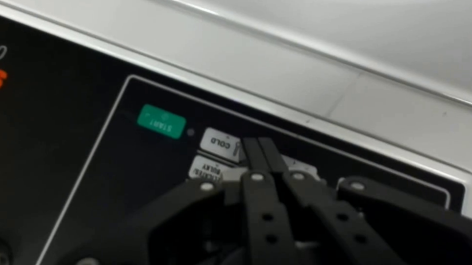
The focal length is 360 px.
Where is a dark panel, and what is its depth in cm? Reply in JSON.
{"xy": [133, 155], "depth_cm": 17.9}
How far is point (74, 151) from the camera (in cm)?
17.9
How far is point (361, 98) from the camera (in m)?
0.195
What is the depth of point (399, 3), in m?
0.230
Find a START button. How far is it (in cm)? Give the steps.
Pixel: (161, 122)
Edge pixels: (139, 113), (184, 130)
Apparent size = √((184 - 139)² + (130 - 113)²) = 48 px
Actual size ≈ 2.5 cm
Distance from the camera = focal length × actual size / apparent size = 360 × 2.5 / 48 = 18.8 cm
